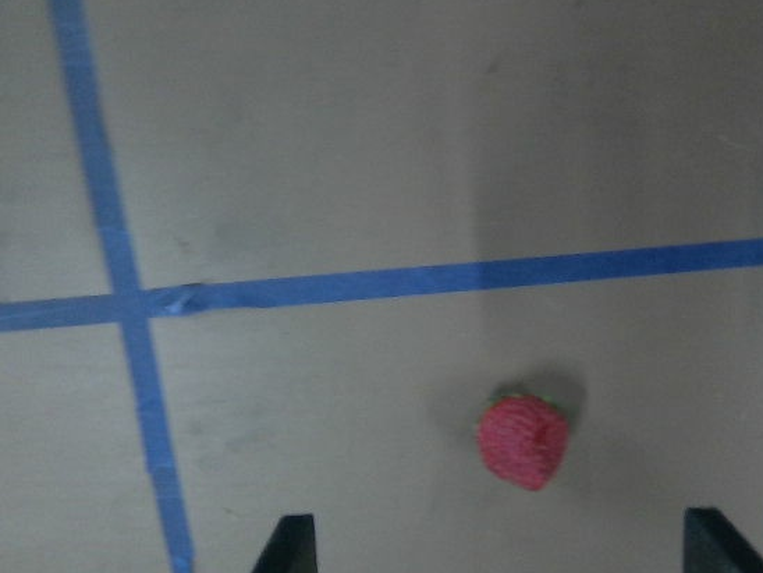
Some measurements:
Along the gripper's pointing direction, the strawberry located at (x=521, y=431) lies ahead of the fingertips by 51 mm.
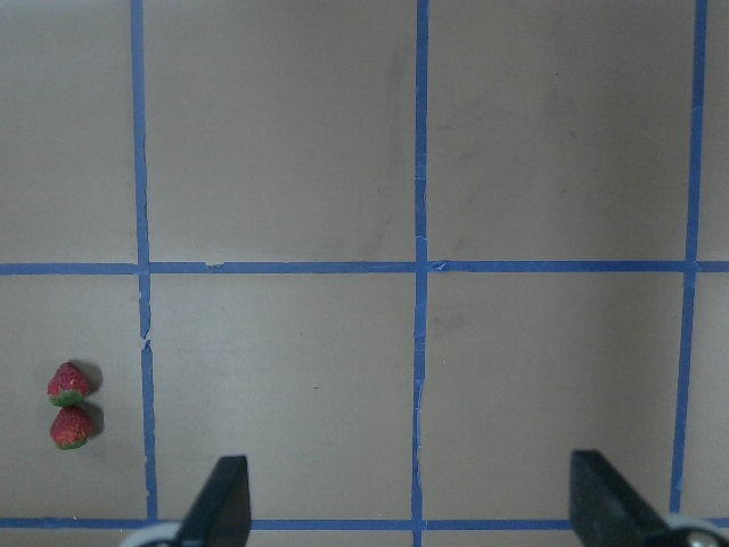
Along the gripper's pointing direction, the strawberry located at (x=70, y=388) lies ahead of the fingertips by 280 mm.
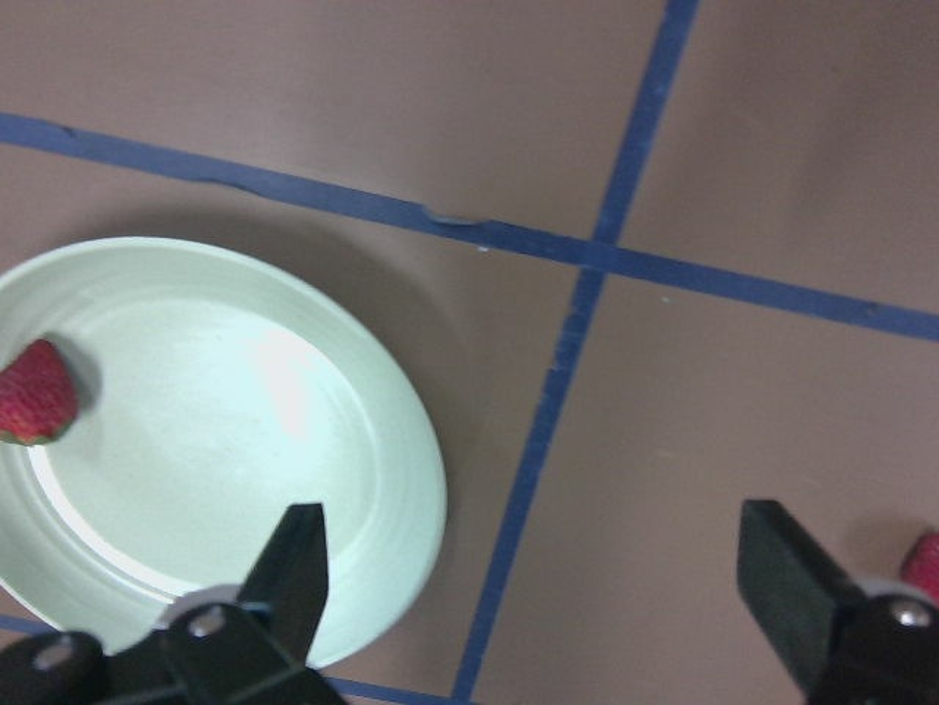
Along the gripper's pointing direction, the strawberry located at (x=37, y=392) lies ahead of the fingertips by 85 mm.
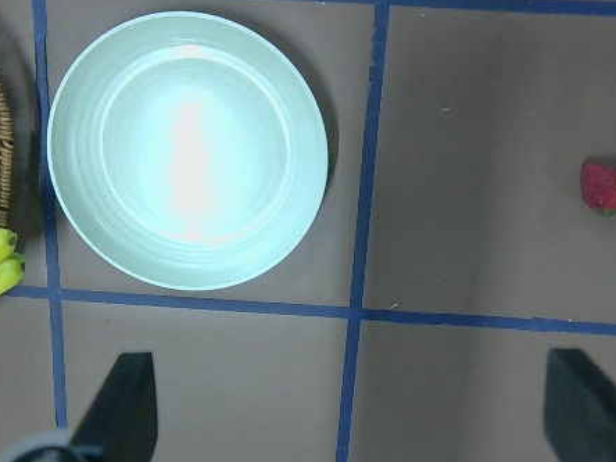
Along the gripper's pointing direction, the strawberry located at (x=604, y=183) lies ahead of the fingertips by 305 mm.
